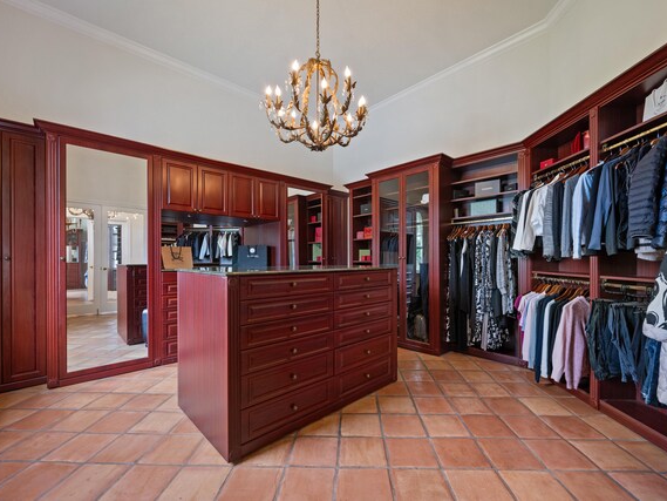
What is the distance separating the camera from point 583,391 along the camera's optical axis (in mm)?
2227

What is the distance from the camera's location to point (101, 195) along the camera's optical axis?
2852mm

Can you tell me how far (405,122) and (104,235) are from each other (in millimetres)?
3862

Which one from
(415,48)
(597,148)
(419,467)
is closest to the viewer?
(419,467)

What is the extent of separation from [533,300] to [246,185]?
3.28 metres

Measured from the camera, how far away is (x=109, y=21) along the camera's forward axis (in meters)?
2.97

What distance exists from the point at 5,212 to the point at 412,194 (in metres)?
3.81

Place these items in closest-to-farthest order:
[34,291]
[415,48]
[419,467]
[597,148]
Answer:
[419,467] → [597,148] → [34,291] → [415,48]

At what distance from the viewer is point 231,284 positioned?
1.58m

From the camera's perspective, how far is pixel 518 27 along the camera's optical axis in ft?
9.83

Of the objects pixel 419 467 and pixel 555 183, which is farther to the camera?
pixel 555 183

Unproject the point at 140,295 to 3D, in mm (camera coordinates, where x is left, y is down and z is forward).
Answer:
(1931, 447, 3050)

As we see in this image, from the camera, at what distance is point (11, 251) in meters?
2.55

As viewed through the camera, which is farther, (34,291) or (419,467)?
(34,291)

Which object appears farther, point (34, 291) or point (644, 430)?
point (34, 291)

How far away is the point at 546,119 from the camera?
2.96 meters

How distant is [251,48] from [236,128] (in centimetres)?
106

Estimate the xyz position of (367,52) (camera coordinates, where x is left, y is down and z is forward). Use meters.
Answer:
(-0.39, -2.25, 3.38)

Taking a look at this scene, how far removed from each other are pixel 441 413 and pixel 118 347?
3.00 metres

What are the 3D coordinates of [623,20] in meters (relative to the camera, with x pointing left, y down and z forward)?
(-2.19, -1.74, 2.20)

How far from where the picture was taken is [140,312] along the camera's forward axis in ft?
10.1

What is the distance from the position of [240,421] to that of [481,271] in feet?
8.54

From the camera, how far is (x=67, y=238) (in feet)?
8.73
